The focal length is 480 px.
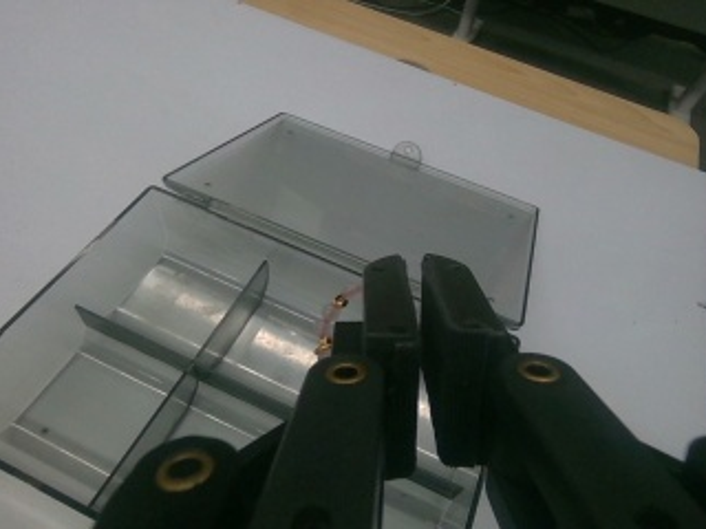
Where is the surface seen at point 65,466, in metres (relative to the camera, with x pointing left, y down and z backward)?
(0.115, 0.081, -0.191)

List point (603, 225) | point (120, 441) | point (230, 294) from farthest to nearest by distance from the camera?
point (603, 225), point (230, 294), point (120, 441)

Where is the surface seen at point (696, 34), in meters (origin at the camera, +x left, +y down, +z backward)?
(-1.081, -0.727, -1.484)

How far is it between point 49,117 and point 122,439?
22.3 cm

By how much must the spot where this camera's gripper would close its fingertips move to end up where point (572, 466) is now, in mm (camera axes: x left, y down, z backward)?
(-14, 16, 61)

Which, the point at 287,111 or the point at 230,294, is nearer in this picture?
the point at 230,294

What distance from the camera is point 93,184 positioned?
0.28 m

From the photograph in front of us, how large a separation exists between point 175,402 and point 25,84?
26.6 centimetres

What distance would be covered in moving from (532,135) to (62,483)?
13.52 inches

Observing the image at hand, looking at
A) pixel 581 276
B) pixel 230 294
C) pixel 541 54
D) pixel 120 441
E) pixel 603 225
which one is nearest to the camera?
pixel 120 441

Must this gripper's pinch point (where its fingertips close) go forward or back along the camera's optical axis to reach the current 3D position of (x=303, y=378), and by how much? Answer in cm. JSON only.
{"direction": "forward", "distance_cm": 11.2}

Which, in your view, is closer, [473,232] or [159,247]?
[159,247]

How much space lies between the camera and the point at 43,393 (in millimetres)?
207

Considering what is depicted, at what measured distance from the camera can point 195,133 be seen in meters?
0.32

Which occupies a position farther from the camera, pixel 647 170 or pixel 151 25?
pixel 151 25

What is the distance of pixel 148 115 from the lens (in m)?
0.32

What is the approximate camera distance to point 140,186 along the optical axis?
0.28m

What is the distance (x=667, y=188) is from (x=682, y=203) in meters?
0.01

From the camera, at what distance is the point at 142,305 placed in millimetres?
236

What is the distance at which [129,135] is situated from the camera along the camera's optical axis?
0.31 m

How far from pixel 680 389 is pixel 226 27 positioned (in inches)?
15.79

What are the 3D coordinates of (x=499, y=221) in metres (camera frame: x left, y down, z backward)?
(-0.090, -0.026, -0.291)

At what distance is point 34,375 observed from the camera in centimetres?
20.0

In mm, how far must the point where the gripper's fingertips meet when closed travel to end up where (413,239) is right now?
169

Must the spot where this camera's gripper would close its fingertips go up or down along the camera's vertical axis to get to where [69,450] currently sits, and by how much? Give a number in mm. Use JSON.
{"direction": "down", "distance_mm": 69}

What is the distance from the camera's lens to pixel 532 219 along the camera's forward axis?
0.29m

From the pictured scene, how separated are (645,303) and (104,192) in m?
0.32
